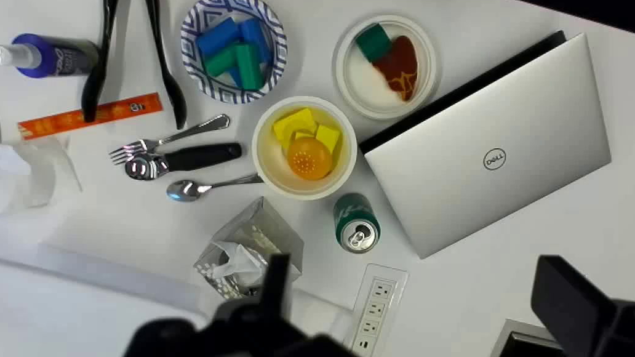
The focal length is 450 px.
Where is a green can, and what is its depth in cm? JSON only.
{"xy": [355, 223], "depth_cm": 63.2}
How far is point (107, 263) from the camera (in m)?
0.776
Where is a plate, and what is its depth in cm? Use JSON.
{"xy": [354, 90], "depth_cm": 68.6}
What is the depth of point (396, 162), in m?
0.671
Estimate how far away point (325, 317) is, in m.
0.815
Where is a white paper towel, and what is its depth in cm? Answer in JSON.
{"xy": [12, 176], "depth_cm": 70.1}
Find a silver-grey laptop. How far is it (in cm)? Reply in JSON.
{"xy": [492, 151], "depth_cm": 68.2}
